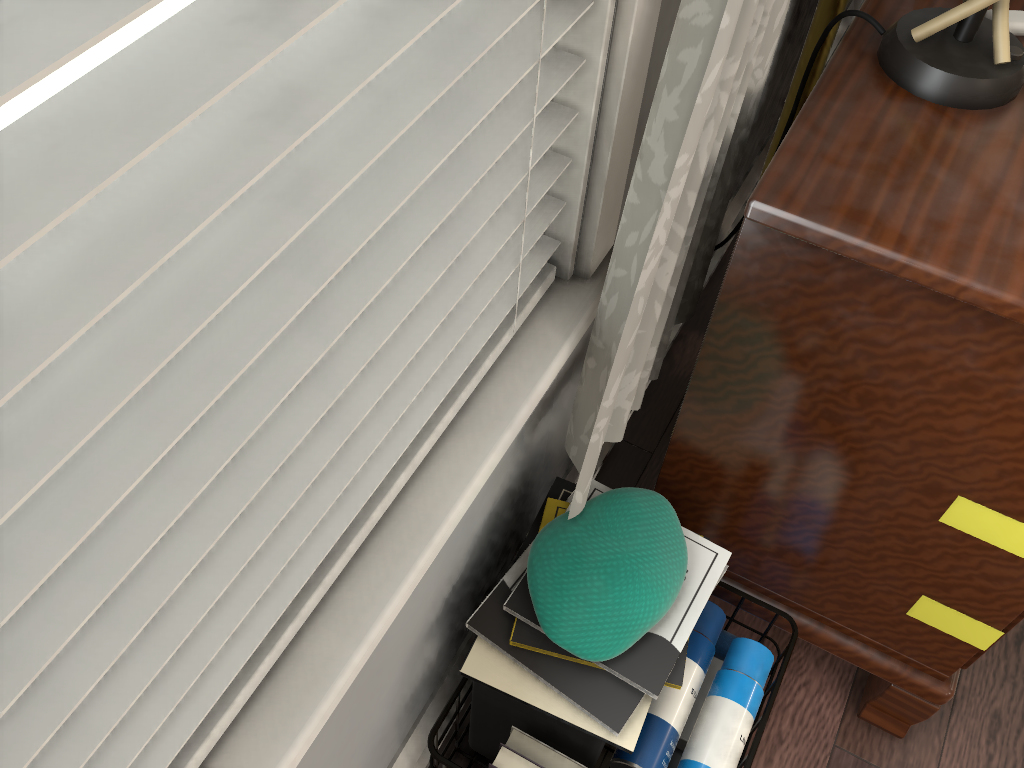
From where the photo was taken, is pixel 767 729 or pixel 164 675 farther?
pixel 767 729

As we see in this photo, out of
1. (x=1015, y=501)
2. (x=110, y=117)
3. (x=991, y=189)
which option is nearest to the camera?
(x=110, y=117)

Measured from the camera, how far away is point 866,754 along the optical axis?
1.197 meters

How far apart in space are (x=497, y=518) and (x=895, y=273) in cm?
50.6

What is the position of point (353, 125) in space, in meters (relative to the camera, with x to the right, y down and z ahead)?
(-0.082, -0.134, 0.492)

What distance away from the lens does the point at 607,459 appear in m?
1.453

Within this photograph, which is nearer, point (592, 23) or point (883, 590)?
point (592, 23)

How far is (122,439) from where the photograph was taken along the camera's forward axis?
0.418m

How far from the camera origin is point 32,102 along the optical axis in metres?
1.903

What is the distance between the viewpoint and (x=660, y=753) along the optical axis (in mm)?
1003

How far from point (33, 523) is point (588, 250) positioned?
0.581m

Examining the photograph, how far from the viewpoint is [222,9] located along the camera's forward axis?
1.263 feet

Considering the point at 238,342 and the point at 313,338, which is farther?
the point at 313,338

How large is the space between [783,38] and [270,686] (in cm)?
128.0

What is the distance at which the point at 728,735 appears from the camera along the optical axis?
3.331 ft

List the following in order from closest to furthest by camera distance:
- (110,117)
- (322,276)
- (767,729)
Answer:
(110,117)
(322,276)
(767,729)

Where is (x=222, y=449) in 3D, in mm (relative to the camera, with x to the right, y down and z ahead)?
(-144, 33, 472)

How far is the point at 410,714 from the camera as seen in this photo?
106.2 centimetres

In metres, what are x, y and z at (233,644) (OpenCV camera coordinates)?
(-0.177, 0.165, 0.601)

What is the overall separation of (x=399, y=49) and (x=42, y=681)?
0.342 m

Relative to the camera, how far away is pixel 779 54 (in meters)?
1.526

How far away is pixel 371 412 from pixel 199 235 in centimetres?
25.0

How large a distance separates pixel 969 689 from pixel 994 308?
0.764 metres
